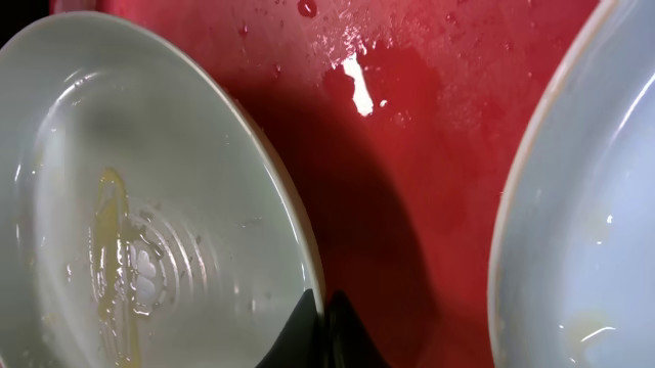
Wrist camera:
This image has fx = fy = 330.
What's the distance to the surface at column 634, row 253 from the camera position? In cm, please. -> I'd estimate 7.0 centimeters.
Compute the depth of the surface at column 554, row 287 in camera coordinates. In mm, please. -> 78 millimeters.
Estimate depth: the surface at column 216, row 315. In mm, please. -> Looks like 119 millimeters.
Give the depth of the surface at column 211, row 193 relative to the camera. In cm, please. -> Roughly 11.5 centimeters from the viewpoint.
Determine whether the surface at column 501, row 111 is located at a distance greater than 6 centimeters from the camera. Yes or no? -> yes
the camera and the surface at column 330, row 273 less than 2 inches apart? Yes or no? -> no
